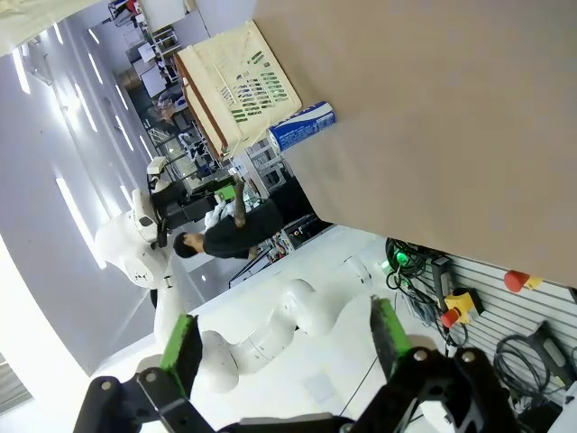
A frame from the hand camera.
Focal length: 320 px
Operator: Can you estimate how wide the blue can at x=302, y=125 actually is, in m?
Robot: 0.048 metres
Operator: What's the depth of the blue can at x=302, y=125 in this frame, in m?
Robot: 0.580 metres
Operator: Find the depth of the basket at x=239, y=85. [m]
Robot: 0.673 metres
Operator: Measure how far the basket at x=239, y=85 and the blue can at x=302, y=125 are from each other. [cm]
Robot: 20.9 centimetres
